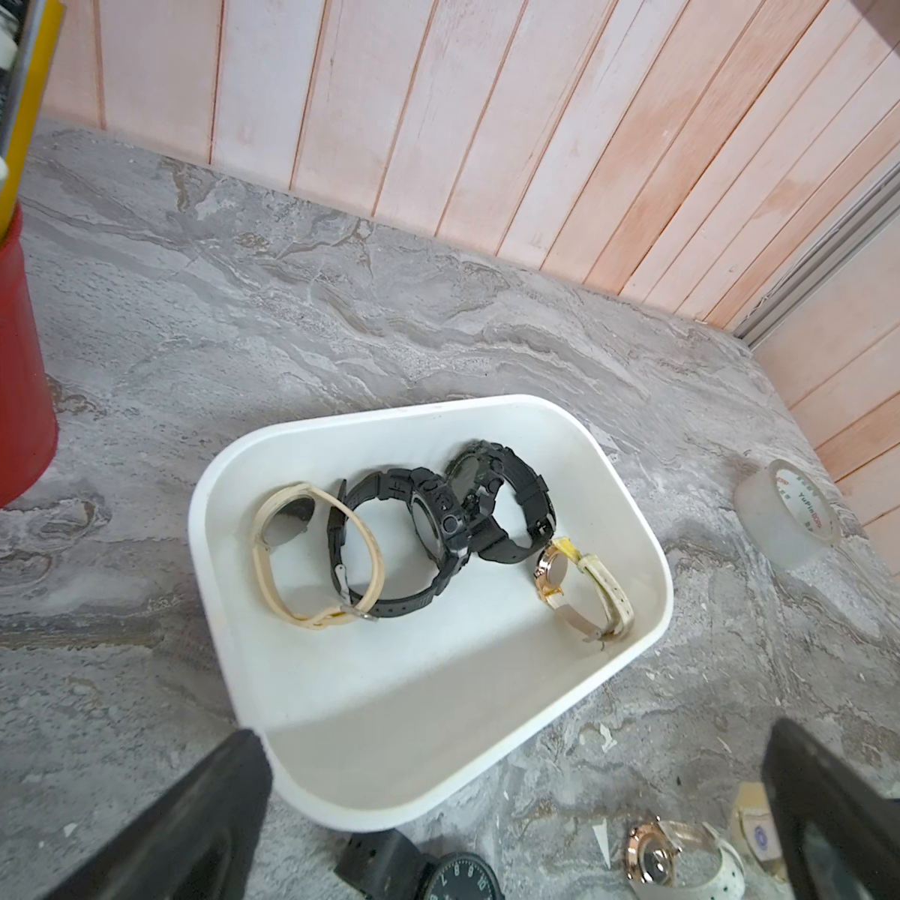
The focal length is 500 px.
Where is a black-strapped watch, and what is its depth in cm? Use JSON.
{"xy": [485, 463], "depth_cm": 29.8}
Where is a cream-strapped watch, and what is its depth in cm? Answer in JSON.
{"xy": [550, 570], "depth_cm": 32.4}
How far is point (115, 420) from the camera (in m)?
0.260
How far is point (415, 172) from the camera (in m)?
0.466
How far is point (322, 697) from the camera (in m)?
0.237
